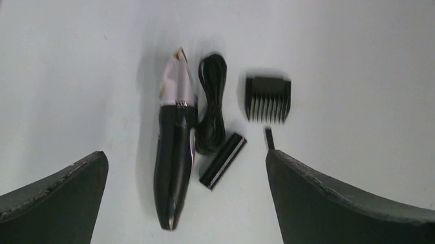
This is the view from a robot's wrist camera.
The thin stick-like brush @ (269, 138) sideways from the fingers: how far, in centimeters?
right 9.0 cm

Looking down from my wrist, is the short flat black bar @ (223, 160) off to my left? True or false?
false

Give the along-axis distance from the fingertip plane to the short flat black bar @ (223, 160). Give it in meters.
~0.074 m

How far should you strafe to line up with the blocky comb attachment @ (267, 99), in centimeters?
right 8.7 cm

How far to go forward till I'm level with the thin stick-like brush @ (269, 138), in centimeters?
~10.2 cm

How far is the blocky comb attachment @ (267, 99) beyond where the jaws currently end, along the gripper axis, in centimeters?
~13.2 cm

